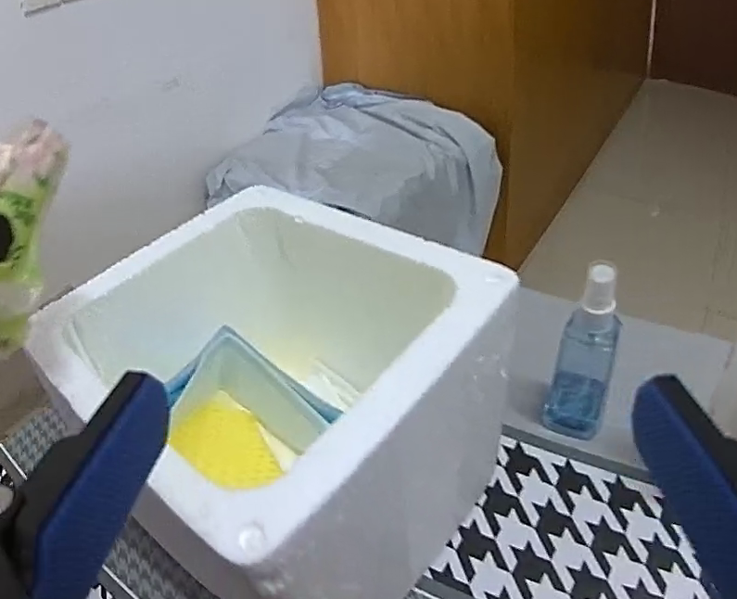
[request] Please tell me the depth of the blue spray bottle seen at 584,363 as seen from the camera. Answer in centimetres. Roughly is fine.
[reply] 33
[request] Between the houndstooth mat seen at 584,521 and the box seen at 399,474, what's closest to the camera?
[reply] box
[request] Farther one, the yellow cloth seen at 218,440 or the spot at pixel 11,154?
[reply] yellow cloth seen at 218,440
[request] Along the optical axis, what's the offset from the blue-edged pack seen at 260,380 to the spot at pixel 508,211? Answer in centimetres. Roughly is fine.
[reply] 117
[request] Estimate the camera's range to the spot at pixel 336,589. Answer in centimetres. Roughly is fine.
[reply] 20
